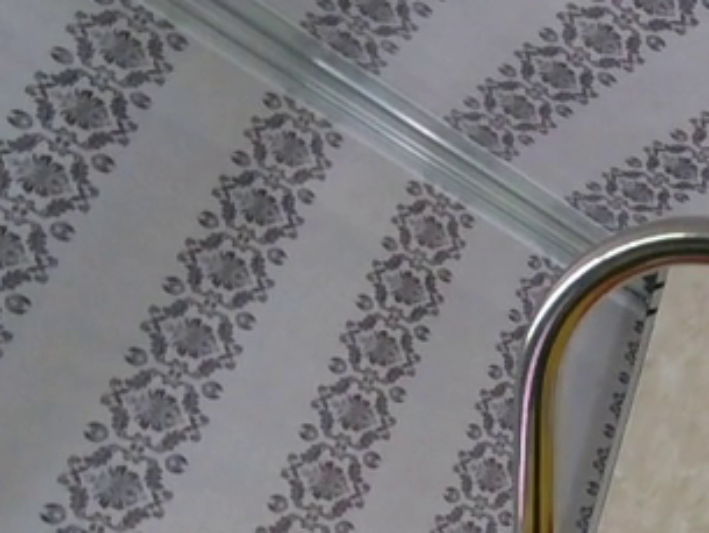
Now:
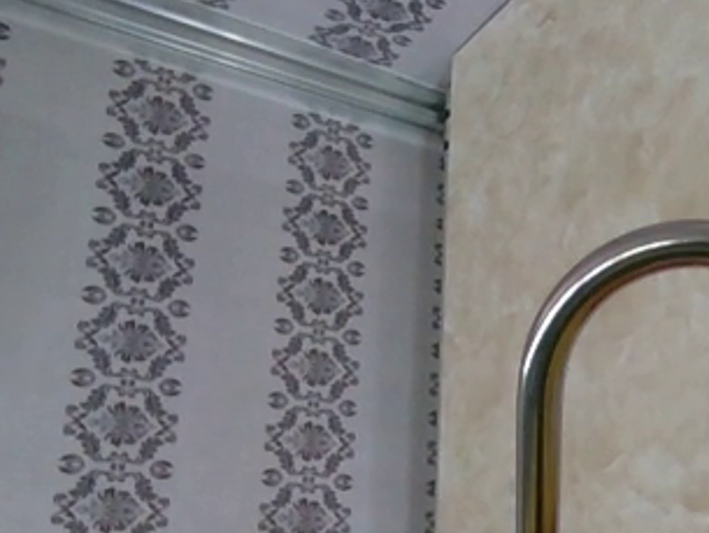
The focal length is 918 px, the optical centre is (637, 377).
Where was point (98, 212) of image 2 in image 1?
[361, 299]
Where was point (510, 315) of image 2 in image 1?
[685, 478]
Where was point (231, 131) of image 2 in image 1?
[479, 257]
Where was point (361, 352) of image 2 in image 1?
hidden
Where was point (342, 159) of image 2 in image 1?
hidden
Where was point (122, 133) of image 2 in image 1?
[397, 239]
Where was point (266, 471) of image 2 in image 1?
out of view
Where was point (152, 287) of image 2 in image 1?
[382, 371]
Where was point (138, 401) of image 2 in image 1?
[343, 464]
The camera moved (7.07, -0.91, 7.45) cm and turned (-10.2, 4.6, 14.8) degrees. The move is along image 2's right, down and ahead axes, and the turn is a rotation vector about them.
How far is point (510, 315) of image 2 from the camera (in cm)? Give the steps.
Same point in image 1: (685, 478)
Lens distortion: small
Corrected for the turn = (685, 478) rotated by (10.2, -4.6, -14.8) degrees = (615, 310)
Shift in x = 615 − 510 = 105 px
Pixels from centre = 615 − 637 = -22 px
Depth = (focal length × move right − pixels from centre × move ahead) ÷ shift = (918 × 7.07 − (-22) × 7.45) ÷ 105 = (6490.26 − (-163.9)) ÷ 105 = 6654.16 ÷ 105 = 63.4 cm
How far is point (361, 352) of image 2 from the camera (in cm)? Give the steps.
Same point in image 1: hidden, so can't triangulate
Depth ≈ 75.7 cm
